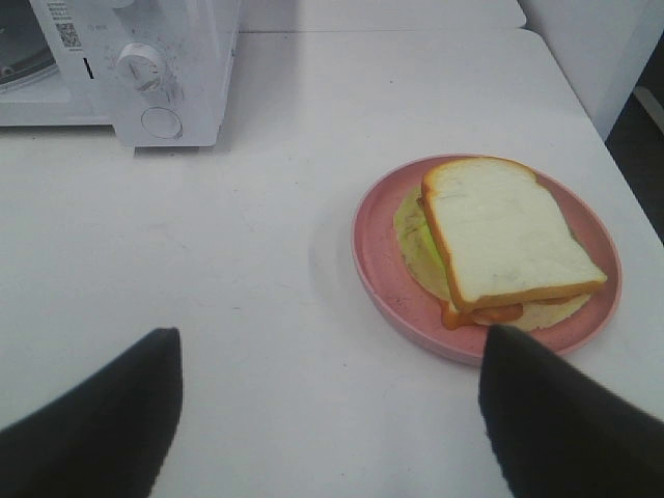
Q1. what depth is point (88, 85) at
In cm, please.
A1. That's 45.7 centimeters.

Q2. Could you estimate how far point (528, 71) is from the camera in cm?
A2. Estimated at 63.2 centimeters.

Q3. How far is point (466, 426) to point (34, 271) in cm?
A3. It comes to 36.0 centimeters.

